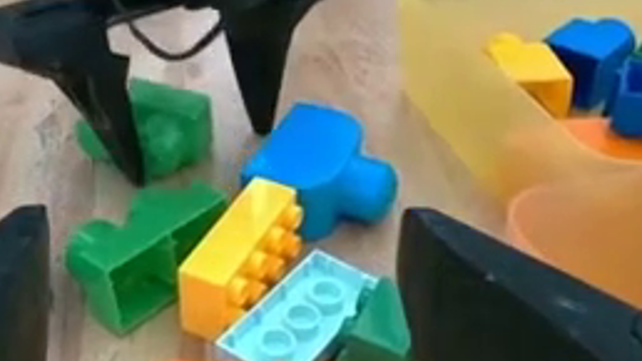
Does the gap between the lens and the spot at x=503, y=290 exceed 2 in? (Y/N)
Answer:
Y
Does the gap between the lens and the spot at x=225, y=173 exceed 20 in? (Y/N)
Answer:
N
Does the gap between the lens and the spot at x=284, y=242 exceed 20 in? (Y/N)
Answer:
N
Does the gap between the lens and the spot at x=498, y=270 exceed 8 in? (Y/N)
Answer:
N
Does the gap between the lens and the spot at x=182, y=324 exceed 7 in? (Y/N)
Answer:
Y
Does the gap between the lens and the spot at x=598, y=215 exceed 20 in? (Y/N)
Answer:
N
